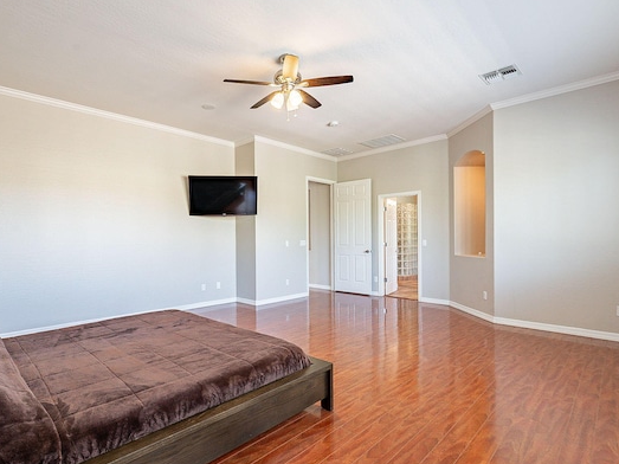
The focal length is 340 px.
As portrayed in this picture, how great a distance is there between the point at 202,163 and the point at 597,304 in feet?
19.5

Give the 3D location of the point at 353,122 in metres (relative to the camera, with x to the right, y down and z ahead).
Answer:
(0.66, -1.71, 5.48)

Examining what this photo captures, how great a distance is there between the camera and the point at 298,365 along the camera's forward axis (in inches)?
91.4

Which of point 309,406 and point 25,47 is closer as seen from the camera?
point 309,406

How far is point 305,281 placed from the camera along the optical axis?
23.4 feet

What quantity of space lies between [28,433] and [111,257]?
13.2 feet

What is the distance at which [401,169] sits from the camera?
688cm

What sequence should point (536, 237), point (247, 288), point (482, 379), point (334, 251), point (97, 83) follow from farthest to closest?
1. point (334, 251)
2. point (247, 288)
3. point (536, 237)
4. point (97, 83)
5. point (482, 379)

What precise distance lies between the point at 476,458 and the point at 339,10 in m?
3.23

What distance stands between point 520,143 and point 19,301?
22.1 ft

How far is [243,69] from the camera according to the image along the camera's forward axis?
366 centimetres

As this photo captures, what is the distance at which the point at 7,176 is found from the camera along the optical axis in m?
3.92

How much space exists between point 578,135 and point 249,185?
4586 mm

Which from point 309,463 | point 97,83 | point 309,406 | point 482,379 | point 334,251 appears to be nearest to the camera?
point 309,463

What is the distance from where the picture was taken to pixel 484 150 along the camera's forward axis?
530 centimetres

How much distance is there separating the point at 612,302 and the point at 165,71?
5708mm

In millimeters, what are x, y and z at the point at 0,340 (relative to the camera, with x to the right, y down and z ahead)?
(-2143, 751, 2225)

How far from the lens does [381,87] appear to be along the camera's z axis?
424 centimetres

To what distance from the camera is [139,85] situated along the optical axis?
396 cm

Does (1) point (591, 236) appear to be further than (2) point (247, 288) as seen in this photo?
No

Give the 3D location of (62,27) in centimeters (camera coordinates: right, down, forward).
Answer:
(-211, -173, 283)

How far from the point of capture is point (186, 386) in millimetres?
1732

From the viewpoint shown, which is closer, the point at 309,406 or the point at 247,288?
the point at 309,406
